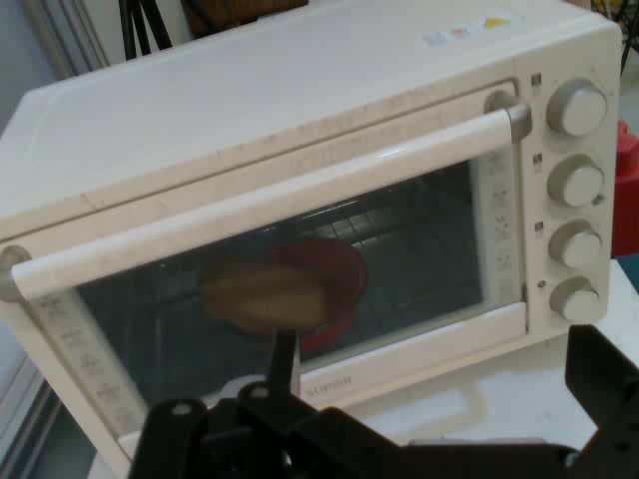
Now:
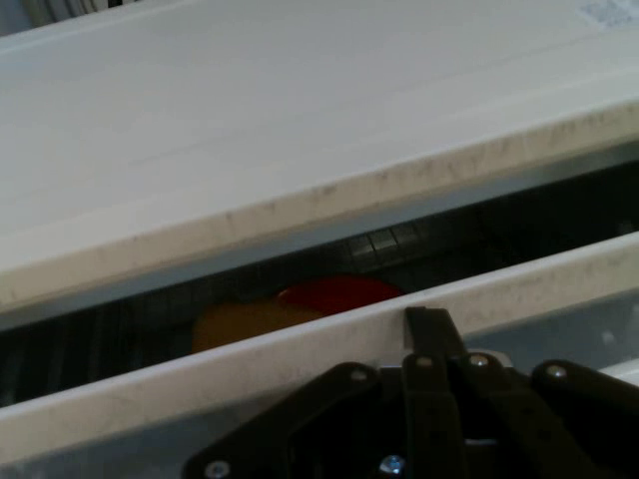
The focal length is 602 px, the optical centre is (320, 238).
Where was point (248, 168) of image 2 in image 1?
[228, 131]
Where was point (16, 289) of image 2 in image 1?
[105, 199]
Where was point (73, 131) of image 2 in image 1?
[122, 126]
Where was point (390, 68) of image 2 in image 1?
[311, 78]
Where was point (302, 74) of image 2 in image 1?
[260, 85]
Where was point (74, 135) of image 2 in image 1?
[124, 128]
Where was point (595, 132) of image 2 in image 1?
[414, 100]
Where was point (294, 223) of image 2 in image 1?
[254, 157]
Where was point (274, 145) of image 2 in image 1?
[242, 120]
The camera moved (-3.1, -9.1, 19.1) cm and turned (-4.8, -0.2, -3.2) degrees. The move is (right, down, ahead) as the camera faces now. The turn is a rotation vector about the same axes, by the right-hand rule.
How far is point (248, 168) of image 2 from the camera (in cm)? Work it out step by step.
In image 1: (228, 131)
Lens distortion: small
With the camera's turn undone = (228, 131) rotated by (4.8, 0.2, 3.2) degrees = (236, 73)
Disparity in y = 73 - 168 = -95 px
Pixels from centre = 73 - 238 = -165 px
Depth = (focal length * move down - pixels from centre * move ahead) / disparity = (602 * (-9.1) - (-165) * 19.1) / (-95) = (-5478.2 - (-3151.5)) / (-95) = -2326.7 / (-95) = 24.5 cm
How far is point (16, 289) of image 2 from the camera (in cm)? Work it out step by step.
In image 1: (105, 199)
Lens distortion: small
With the camera's turn undone = (105, 199) rotated by (4.8, 0.2, 3.2) degrees = (109, 136)
Disparity in y = 136 - 289 = -153 px
Pixels from centre = 136 - 238 = -102 px
Depth = (focal length * move down - pixels from centre * move ahead) / disparity = (602 * (-9.1) - (-102) * 19.1) / (-153) = (-5478.2 - (-1948.2)) / (-153) = -3530 / (-153) = 23.1 cm
